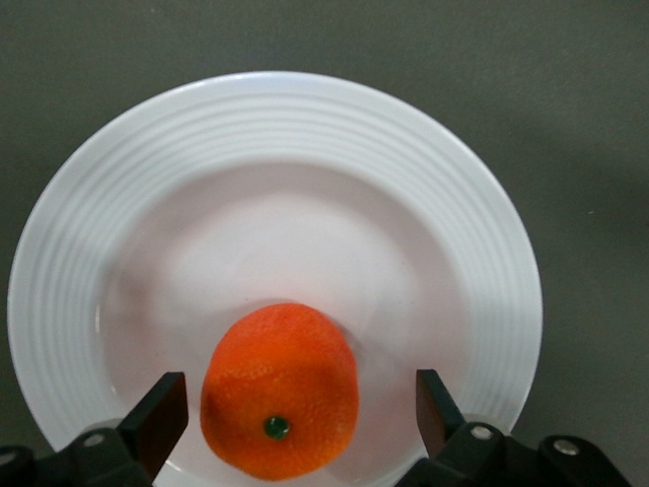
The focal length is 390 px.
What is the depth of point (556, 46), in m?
0.17
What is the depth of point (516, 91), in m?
0.17
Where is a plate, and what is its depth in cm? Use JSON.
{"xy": [274, 152], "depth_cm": 15.1}
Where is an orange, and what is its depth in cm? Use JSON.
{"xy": [280, 391], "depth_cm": 13.8}
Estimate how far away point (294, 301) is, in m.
0.19
